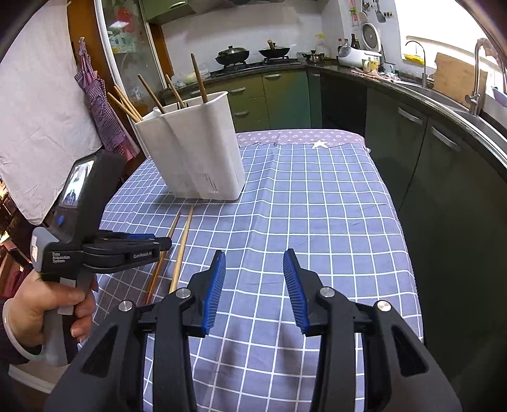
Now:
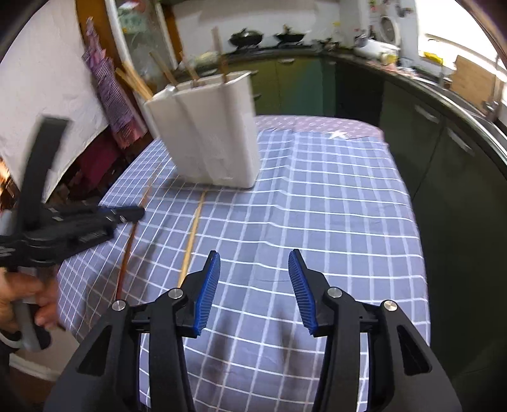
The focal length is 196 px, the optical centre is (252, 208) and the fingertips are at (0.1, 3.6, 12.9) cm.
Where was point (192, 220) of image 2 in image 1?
[182, 232]
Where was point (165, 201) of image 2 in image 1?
[157, 216]
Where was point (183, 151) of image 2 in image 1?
[172, 169]
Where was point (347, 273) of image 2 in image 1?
[331, 272]
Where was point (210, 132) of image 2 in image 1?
[195, 149]
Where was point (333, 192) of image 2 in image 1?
[315, 199]
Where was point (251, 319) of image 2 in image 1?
[238, 320]
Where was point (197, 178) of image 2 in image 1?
[186, 193]
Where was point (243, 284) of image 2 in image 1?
[230, 288]
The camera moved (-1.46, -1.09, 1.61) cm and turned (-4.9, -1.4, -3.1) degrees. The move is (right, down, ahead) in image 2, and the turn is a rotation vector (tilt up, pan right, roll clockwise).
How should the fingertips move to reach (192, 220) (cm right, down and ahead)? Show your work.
Match in image 1: (182, 232)
Lens distortion: small
With the camera's turn undone = (182, 232) rotated by (4.9, 1.4, 3.1) degrees = (187, 211)
Disparity in y = 211 − 220 = -9 px, too small to triangulate
Depth by eye ≈ 28.0 cm
Right of the camera ≈ -8.8 cm
Down from the camera ≈ 1.6 cm
Offset = (right, down, depth) − fingertips = (-8.8, 1.6, 28.0) − (0.1, 3.6, 12.9) = (-8.9, -2.0, 15.1) cm
Would closing now pinch that exact spot? no
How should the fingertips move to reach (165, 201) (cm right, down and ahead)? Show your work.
Match in image 1: (157, 216)
Lens distortion: small
With the camera's turn undone = (157, 216) rotated by (4.9, 1.4, 3.1) degrees = (163, 194)
Disparity in y = 194 − 201 = -7 px, too small to triangulate
Depth by eye ≈ 32.0 cm
Right of the camera ≈ -15.3 cm
Down from the camera ≈ -1.4 cm
Offset = (right, down, depth) − fingertips = (-15.3, -1.4, 32.0) − (0.1, 3.6, 12.9) = (-15.4, -5.0, 19.1) cm
Would closing now pinch that exact spot? no
